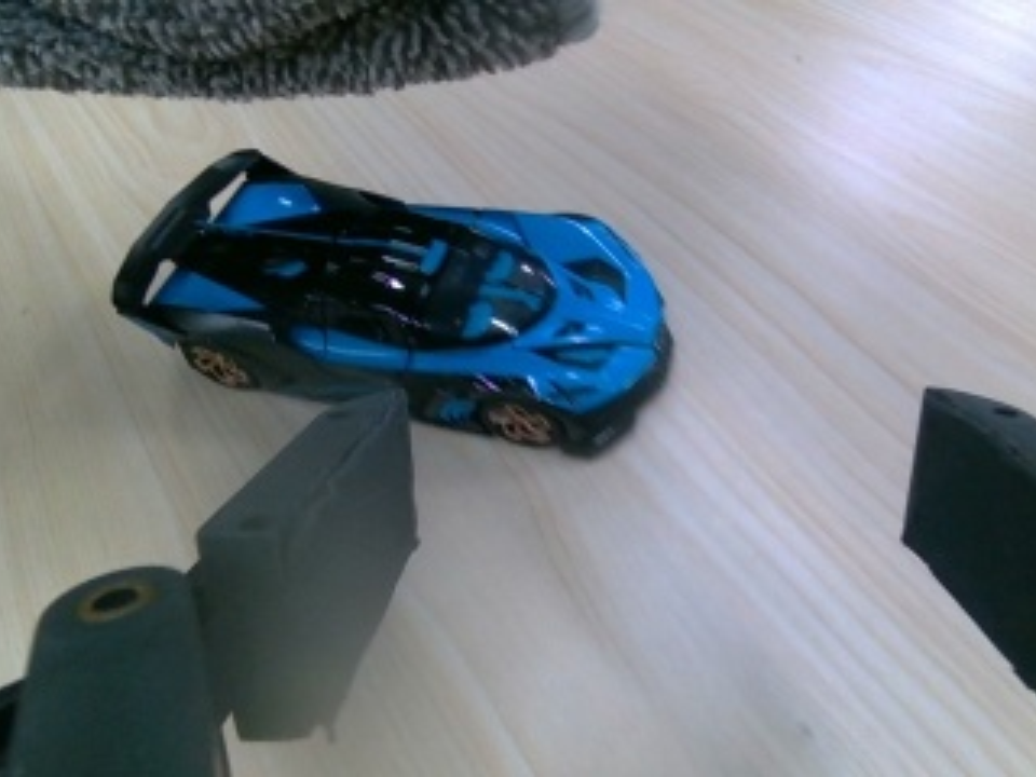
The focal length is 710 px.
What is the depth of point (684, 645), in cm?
16.0
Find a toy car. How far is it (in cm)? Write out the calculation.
Location: (322, 289)
Opposite edges: (135, 248), (668, 353)
Span in the image = √((668 - 135)² + (353 - 248)²) = 543 px
Actual span ≈ 15.4 cm
Depth = focal length × actual span / span in the image = 710 × 15.4 / 543 = 20.1 cm
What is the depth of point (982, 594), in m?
0.08
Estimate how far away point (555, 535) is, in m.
0.18
